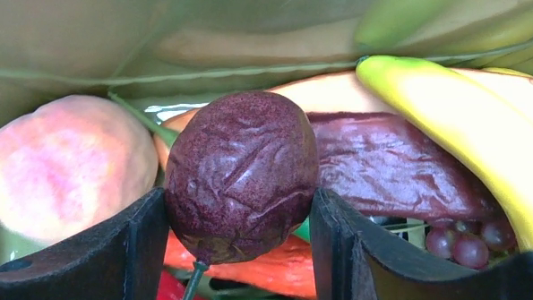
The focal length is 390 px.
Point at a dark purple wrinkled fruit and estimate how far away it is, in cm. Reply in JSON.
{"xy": [242, 169], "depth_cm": 12.1}
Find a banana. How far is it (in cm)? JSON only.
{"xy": [464, 138], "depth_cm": 16.3}
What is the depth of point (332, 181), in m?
0.203
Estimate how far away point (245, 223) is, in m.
0.121
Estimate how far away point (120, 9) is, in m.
0.116
